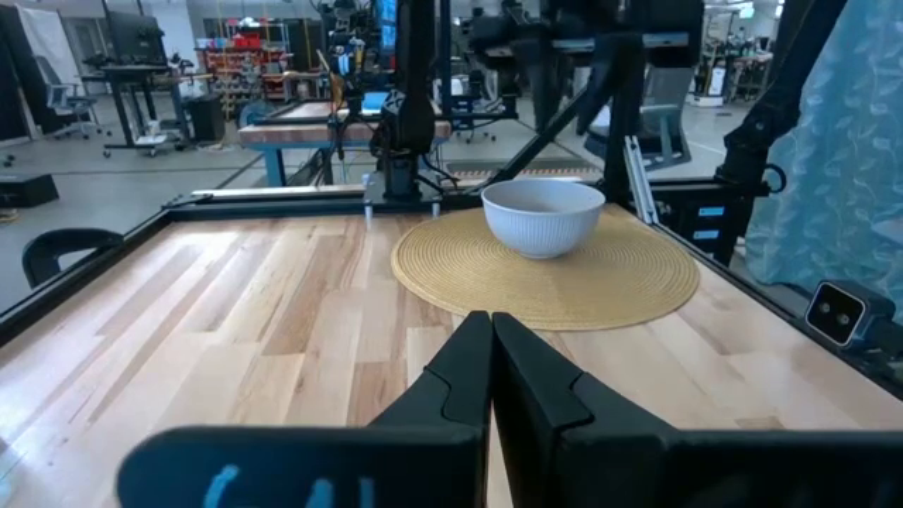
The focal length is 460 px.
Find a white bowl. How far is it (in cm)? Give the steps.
Position in the image: (541, 237)
Edges: (487, 219), (597, 219)
Size in the image = 597 - 487 = 110 px
True size ~ 12.9 cm
Depth = focal length * true size / size in the image = 460 * 12.9 / 110 = 53.9 cm
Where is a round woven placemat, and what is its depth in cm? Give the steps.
Position in the image: (625, 280)
Edges: (392, 265), (697, 275)
Size in the image = sqrt((697 - 392)**2 + (275 - 265)**2) = 305 px
True size ~ 36.0 cm
Depth = focal length * true size / size in the image = 460 * 36.0 / 305 = 54.3 cm
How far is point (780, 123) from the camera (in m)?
0.743
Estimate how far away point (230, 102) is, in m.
4.421
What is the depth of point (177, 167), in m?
3.854
